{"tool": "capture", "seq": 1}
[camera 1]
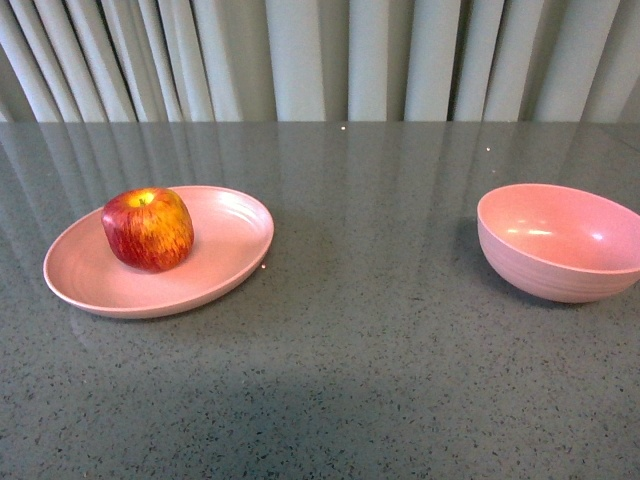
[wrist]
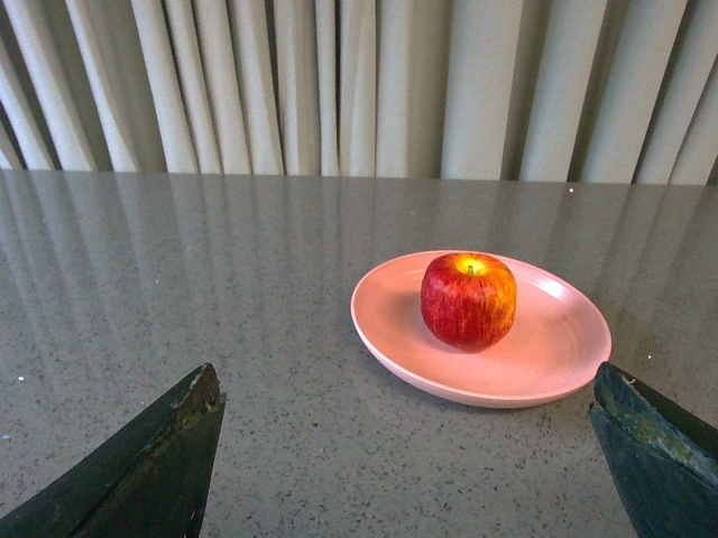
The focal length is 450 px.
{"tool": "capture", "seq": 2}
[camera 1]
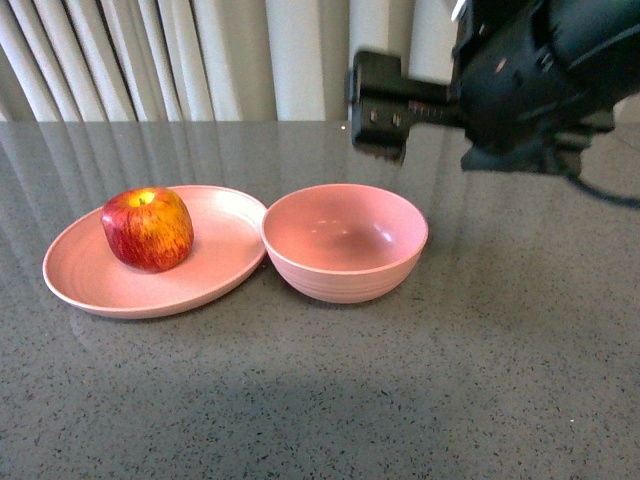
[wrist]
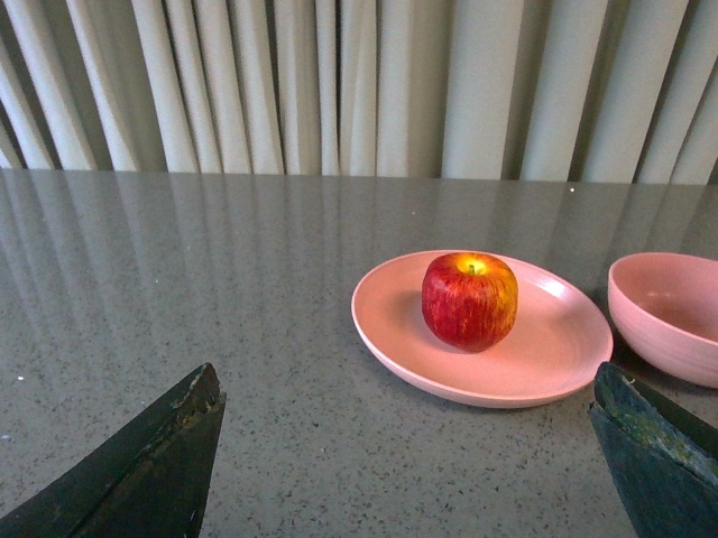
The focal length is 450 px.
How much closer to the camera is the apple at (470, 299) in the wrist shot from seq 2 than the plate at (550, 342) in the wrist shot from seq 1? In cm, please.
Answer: 4.8
